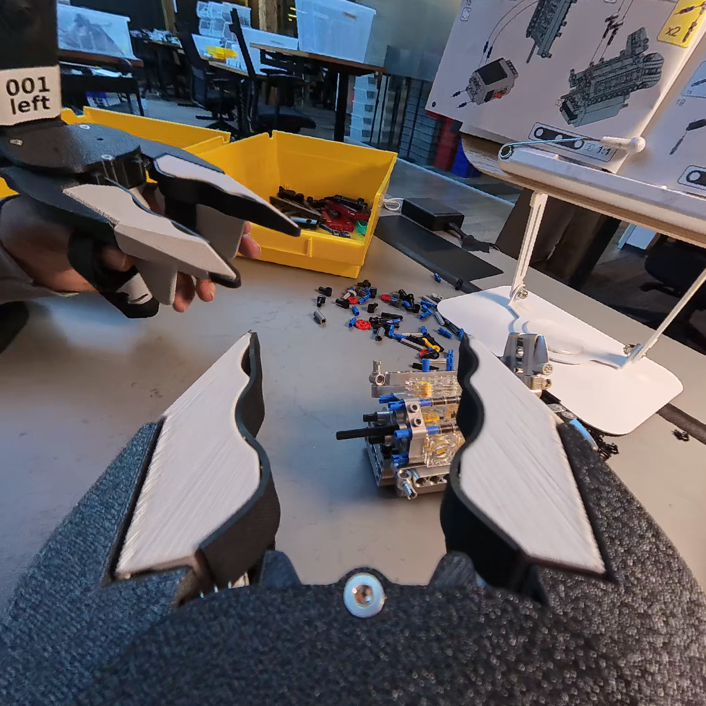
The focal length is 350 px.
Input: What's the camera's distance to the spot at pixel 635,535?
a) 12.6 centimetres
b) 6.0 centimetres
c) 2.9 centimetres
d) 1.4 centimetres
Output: b
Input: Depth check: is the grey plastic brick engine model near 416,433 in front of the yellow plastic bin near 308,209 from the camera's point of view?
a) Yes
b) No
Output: a
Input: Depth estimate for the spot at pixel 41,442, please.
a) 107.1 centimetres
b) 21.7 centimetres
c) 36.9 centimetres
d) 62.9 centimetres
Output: b
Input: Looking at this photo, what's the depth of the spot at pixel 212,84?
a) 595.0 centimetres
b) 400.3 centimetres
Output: b
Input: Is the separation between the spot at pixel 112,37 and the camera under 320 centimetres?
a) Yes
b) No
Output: a
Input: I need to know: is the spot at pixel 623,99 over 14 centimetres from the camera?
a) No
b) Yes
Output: b
